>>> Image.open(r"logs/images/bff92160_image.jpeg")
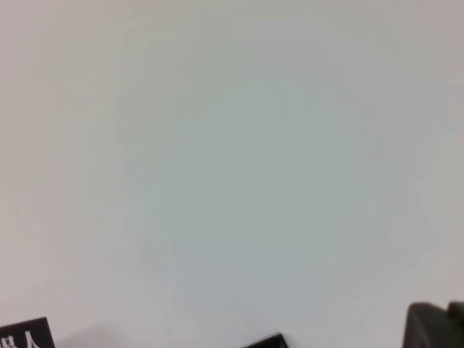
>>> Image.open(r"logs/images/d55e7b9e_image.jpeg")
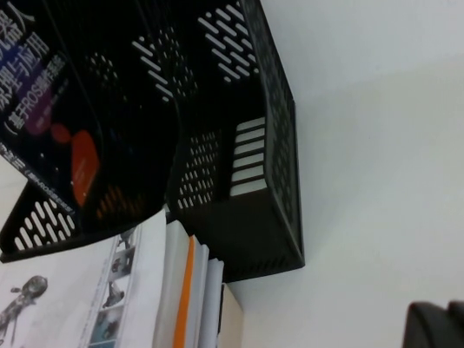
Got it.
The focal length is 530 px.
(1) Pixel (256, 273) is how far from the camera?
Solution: 0.451 m
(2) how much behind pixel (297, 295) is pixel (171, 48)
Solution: 0.141 m
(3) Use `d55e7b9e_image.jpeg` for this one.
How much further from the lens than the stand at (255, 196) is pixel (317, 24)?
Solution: 0.200 m
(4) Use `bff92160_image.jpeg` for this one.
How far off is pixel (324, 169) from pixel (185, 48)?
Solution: 0.215 m
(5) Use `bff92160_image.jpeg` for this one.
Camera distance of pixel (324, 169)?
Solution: 0.597 m
